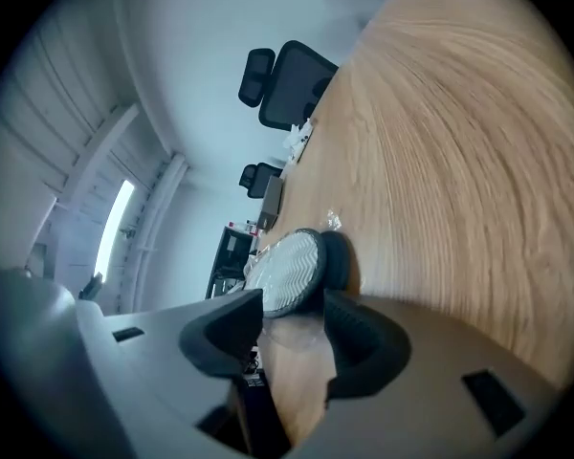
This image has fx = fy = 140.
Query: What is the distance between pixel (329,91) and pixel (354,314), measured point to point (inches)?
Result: 20.7 inches
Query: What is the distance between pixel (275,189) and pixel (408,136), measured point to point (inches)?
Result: 22.3 inches
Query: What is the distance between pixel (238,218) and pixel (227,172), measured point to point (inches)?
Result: 37.3 inches
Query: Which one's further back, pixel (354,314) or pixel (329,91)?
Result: pixel (329,91)
